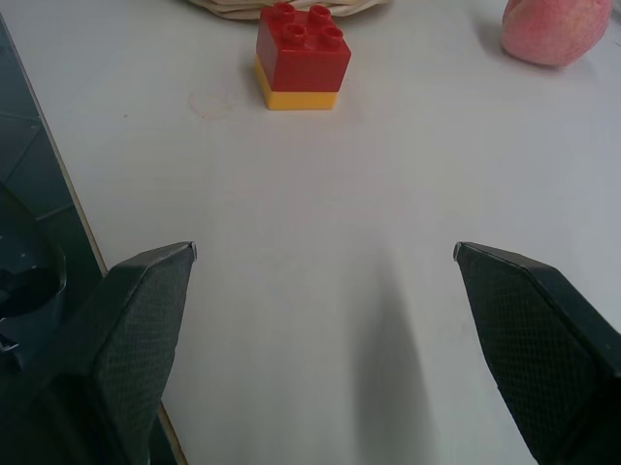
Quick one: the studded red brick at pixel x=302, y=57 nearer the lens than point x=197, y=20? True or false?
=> True
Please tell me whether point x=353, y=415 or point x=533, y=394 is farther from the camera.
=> Point x=353, y=415
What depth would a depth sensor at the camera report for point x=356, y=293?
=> Approx. 13.2 cm
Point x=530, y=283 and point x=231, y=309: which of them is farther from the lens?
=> Point x=231, y=309
